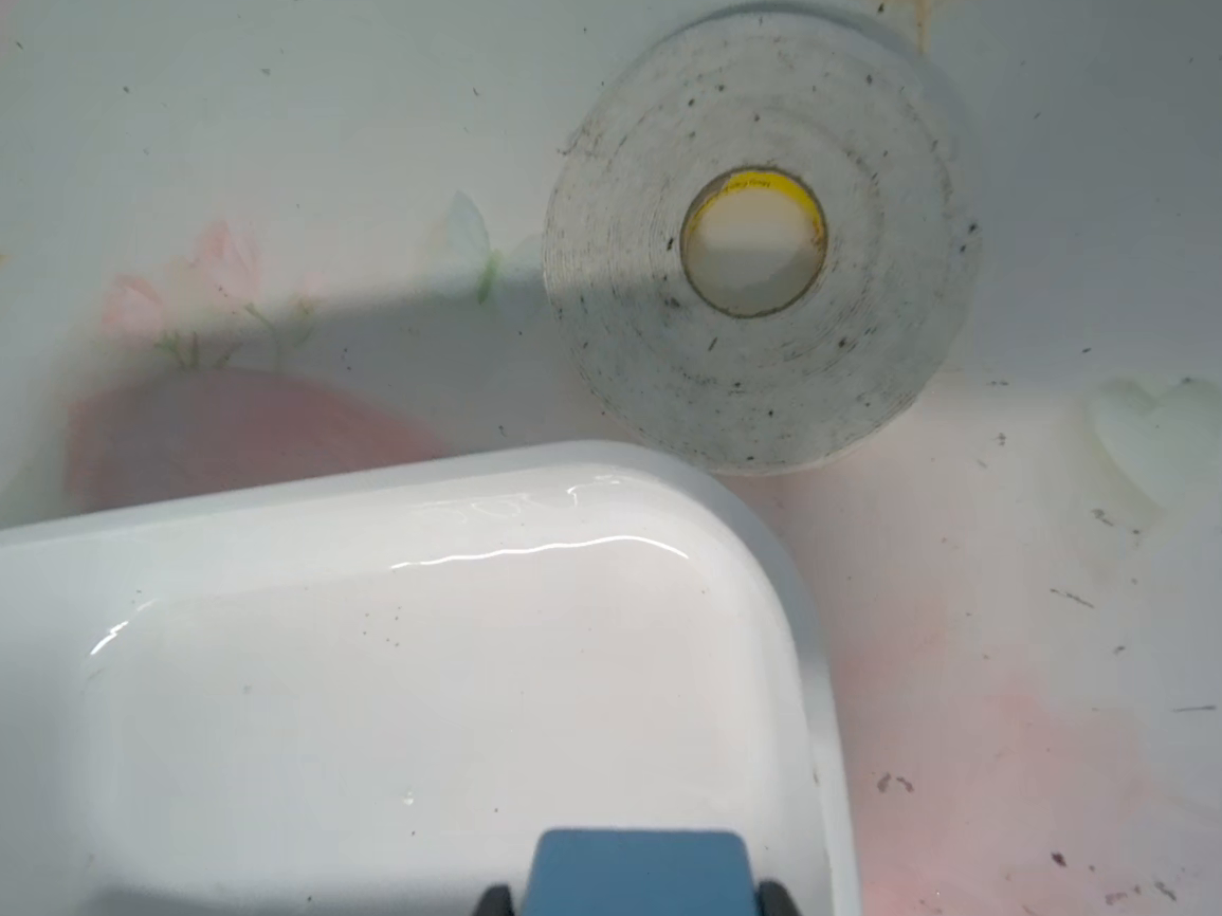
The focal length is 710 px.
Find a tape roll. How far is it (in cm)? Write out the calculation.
Location: (768, 97)
Endpoints: (709, 19), (805, 464)
Size in the image = √((805 − 709)² + (464 − 19)²) = 455 px
Physical size ≈ 13.3 cm
Depth = focal length × physical size ÷ size in the image = 710 × 13.3 ÷ 455 = 20.8 cm
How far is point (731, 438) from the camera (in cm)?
20.6
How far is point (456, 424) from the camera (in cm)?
22.5
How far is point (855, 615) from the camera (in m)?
0.202
